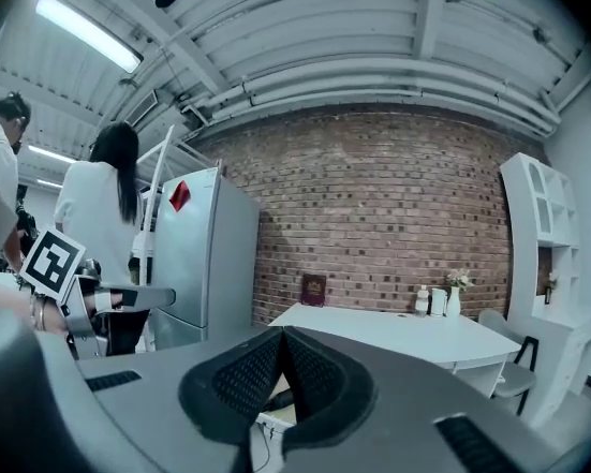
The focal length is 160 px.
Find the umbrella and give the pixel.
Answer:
[279,398]

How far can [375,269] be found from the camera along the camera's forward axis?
1.041 m

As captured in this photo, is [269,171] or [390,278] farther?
[269,171]

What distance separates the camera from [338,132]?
1.254 meters

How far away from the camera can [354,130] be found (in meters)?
1.216

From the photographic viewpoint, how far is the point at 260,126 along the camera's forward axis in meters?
1.504

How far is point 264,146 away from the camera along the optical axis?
144.2 cm

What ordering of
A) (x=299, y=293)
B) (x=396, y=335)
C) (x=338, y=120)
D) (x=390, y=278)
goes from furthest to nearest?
(x=338, y=120)
(x=299, y=293)
(x=390, y=278)
(x=396, y=335)

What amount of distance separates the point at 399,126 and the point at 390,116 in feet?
0.416

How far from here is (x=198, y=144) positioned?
1.764 meters

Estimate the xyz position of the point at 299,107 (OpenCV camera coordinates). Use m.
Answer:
(0.054, -1.281, 1.399)

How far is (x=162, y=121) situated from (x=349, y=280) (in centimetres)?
257.8

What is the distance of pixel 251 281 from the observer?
1.185 metres

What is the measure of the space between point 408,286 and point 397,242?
0.311 meters

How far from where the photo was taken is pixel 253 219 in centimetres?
119.1

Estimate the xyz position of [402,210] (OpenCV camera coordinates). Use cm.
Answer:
(75.7, -18.8, 104.1)

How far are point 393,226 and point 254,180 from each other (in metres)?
1.188

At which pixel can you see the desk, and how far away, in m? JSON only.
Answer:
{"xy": [404, 335], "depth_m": 0.619}

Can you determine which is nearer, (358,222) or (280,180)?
(358,222)
